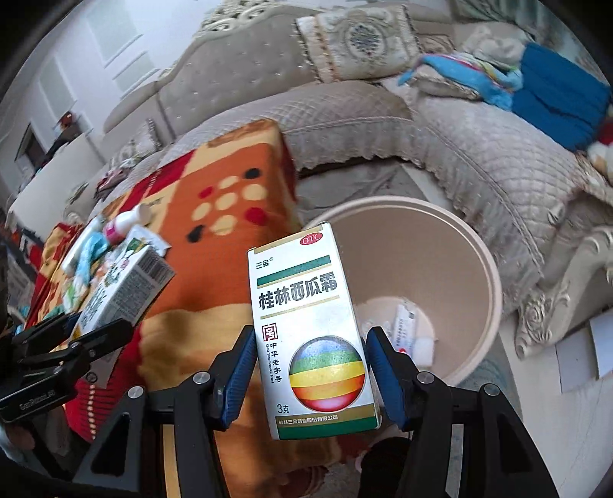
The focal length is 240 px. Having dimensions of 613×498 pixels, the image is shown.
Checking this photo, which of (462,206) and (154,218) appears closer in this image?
(154,218)

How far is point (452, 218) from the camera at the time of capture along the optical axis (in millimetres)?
258

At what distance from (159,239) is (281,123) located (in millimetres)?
878

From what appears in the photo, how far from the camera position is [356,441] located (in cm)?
28.5

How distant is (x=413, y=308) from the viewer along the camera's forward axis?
44.0 centimetres

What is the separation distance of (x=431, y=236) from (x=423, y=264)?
0.072 meters

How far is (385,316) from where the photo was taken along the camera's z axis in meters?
0.451

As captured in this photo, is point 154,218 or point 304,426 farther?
point 154,218

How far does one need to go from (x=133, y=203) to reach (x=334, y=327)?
2.005 ft

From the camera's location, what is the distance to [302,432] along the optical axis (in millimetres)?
88

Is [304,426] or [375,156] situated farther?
[375,156]

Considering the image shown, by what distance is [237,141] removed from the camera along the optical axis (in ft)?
1.421

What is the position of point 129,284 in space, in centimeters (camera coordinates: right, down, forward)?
(-12.1, 0.8, 12.7)

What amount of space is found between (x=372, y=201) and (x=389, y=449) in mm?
448

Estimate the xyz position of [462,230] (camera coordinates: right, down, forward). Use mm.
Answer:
(194, -52, 250)

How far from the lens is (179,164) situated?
19.29 inches

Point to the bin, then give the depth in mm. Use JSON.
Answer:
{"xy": [487, 264], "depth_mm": 215}

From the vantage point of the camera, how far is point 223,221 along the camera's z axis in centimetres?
26.3

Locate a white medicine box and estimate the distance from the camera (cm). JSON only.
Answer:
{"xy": [310, 330], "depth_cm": 10.4}
